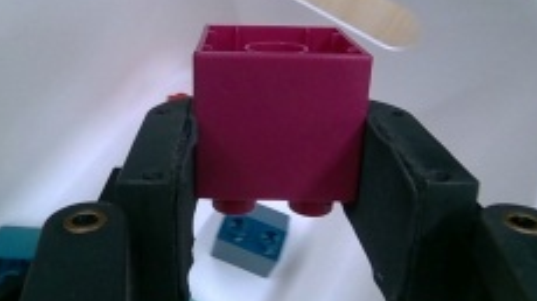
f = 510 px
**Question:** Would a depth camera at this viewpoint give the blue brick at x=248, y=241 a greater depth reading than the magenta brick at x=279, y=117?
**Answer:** yes

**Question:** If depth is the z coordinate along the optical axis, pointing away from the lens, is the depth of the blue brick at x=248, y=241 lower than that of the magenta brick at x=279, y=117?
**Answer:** no

